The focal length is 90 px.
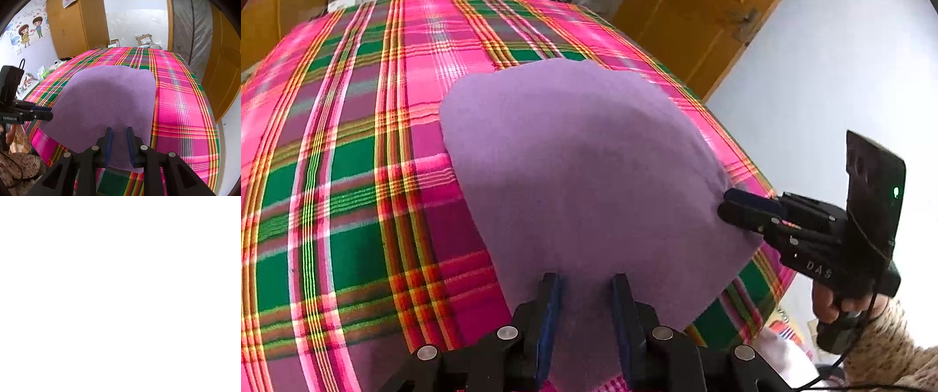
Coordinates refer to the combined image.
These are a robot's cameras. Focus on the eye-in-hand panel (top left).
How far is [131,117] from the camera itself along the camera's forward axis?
135mm

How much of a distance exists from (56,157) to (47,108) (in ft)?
0.363

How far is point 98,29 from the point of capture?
0.959 meters

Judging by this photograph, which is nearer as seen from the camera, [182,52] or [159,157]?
[159,157]

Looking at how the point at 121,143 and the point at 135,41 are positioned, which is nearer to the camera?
the point at 121,143

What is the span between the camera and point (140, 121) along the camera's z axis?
12.9 centimetres

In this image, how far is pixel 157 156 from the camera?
6.2 cm

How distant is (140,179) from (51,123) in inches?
7.20

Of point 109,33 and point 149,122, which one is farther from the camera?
point 109,33

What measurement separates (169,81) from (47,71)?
1.123 m

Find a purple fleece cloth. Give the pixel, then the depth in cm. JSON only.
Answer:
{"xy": [108, 96], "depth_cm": 16.0}

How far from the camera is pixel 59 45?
1.016 metres

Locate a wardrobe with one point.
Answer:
(67, 27)

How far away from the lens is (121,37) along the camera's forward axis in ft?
3.911

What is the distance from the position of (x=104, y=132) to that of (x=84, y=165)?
2.84 inches

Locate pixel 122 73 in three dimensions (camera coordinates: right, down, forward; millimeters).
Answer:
(6, -75, 207)

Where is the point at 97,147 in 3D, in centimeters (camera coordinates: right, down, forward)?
(-2.0, 3.8, 7.6)

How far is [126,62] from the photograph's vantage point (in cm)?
35.9

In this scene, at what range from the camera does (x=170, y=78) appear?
24.9cm
